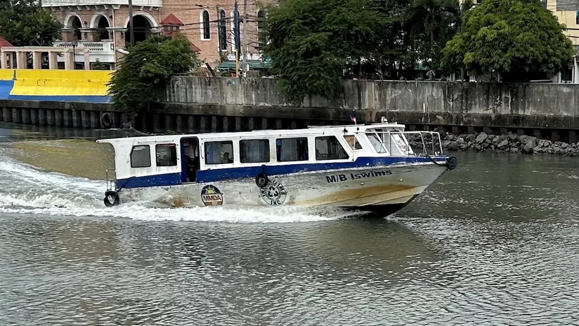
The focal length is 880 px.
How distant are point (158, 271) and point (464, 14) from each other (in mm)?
27563

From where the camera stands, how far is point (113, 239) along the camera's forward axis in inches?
992

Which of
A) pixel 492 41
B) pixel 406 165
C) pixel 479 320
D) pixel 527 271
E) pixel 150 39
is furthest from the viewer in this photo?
pixel 150 39

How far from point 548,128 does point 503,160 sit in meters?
3.90

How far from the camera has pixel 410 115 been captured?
4372 cm

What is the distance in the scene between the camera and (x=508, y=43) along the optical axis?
40938mm

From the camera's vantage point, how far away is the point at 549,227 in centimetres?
2539

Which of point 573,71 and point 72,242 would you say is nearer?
point 72,242

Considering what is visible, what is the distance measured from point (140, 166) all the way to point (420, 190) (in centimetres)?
871

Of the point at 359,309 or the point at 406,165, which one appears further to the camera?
the point at 406,165

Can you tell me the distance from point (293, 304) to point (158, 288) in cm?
340

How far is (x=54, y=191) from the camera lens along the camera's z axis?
30859 mm

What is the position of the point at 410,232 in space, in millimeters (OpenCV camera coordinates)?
(3500, 2001, 25281)

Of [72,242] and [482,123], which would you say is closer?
[72,242]

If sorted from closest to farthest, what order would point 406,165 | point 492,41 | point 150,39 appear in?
point 406,165 < point 492,41 < point 150,39

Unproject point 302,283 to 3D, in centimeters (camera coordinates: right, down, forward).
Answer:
(31, 281, 2055)

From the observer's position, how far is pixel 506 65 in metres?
40.6

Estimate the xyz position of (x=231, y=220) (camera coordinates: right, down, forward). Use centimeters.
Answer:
(-176, 173, 2655)

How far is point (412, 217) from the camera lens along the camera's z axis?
2719 centimetres

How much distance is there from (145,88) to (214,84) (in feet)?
14.1

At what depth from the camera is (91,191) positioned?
31062 mm

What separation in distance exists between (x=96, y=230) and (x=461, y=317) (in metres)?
12.5

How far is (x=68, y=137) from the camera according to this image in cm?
4966
